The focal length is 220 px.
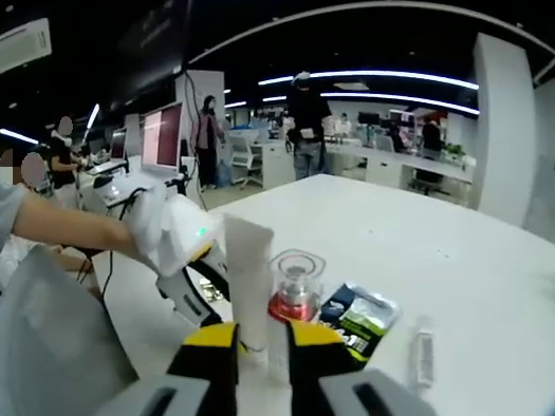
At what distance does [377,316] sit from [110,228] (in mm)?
391

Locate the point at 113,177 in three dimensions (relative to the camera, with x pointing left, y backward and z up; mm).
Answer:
(647, -704, 133)

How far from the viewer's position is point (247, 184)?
12.092 feet

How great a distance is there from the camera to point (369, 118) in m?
4.398

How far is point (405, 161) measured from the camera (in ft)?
7.508

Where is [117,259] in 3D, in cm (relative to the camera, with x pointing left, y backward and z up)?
(38.8, -42.8, -11.9)

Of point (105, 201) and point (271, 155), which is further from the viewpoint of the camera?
point (271, 155)

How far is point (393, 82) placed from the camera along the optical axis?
394.4 centimetres

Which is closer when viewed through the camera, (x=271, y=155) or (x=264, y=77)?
(x=271, y=155)

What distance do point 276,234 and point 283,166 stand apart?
2558 mm

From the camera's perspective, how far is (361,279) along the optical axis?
0.382 m

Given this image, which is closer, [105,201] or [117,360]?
[117,360]

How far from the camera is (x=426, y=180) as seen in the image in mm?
2624

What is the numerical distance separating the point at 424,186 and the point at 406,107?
2.533m

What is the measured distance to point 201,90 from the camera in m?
4.011

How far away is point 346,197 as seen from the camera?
83.9 cm

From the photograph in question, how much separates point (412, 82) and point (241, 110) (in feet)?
13.507

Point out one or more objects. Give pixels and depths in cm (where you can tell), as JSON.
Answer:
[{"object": "green-and-black sachet", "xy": [369, 319], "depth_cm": 28.3}, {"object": "white tube", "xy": [247, 278]}, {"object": "pump bottle", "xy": [295, 294], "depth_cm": 15.8}, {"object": "white table", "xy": [479, 278]}, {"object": "small clear tube", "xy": [419, 352]}]
